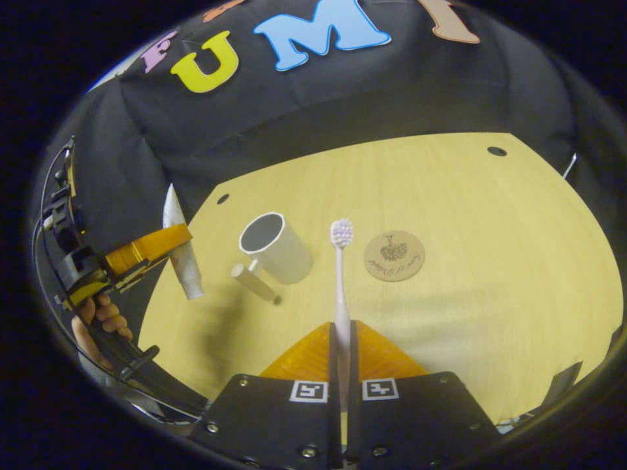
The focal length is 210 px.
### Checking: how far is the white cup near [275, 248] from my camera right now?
Approximately 27.3 centimeters.

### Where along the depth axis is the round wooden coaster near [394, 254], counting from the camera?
Looks like 29.1 centimeters.

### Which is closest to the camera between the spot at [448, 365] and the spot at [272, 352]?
The spot at [448, 365] is closer to the camera.

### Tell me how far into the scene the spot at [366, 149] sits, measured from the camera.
Its depth is about 58.2 centimeters.

